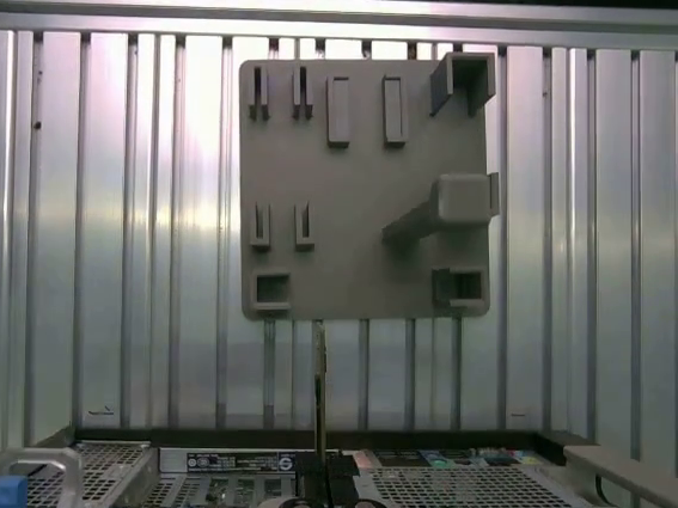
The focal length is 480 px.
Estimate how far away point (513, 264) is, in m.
0.405
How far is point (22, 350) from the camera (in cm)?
39.0
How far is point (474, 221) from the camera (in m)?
0.256
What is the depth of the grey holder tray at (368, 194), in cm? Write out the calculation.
Actual size ≈ 21.5 cm
Edges: (366, 61), (371, 316)
Size in pixels = sqrt((371 - 366)^2 + (316 - 61)^2) = 255 px
Distance = focal length * actual size / size in pixels = 480 * 21.5 / 255 = 40.5 cm
